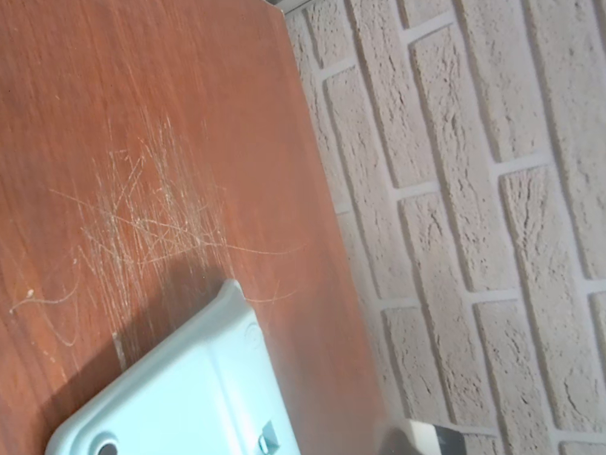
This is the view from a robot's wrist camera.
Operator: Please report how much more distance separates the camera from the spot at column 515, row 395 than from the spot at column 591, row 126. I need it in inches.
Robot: 2.8 in
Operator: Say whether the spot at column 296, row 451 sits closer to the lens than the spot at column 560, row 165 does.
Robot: yes
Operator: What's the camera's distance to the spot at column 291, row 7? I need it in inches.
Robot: 18.3 in
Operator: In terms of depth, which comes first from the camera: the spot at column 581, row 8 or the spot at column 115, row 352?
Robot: the spot at column 115, row 352
